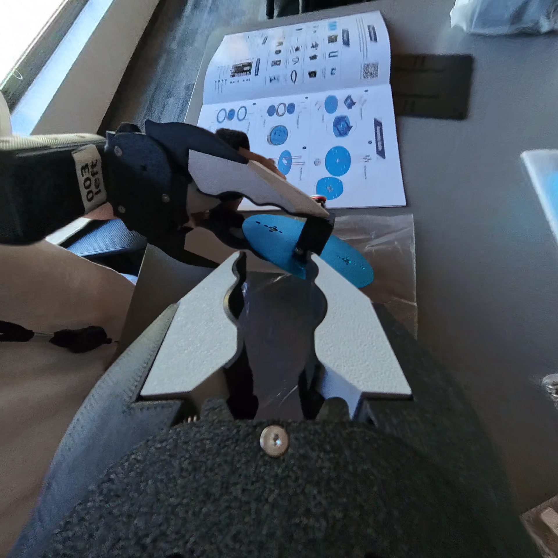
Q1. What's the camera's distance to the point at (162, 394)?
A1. 6.2 cm or so.

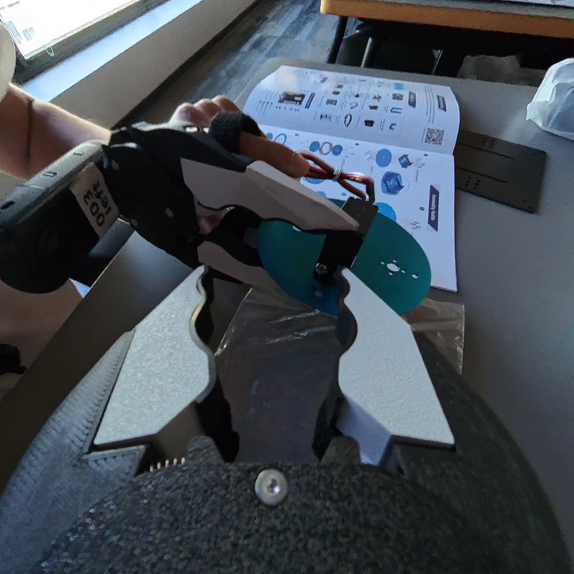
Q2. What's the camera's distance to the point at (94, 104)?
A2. 154.6 cm or so.

